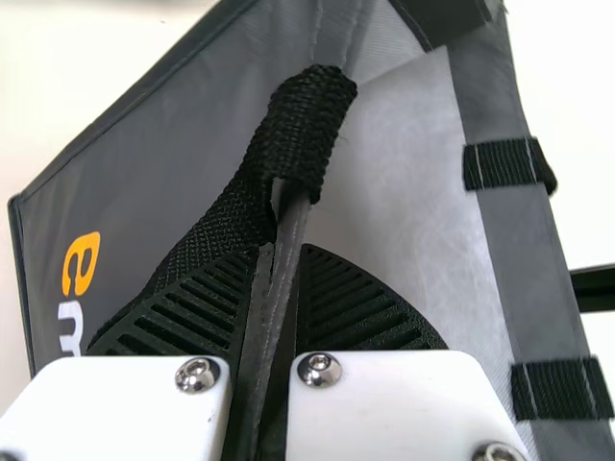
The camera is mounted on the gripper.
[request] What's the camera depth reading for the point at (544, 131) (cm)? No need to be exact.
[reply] 36
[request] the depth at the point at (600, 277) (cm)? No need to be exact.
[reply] 34
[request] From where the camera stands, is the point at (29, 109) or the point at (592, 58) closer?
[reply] point at (592, 58)
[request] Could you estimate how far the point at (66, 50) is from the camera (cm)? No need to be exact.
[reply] 47
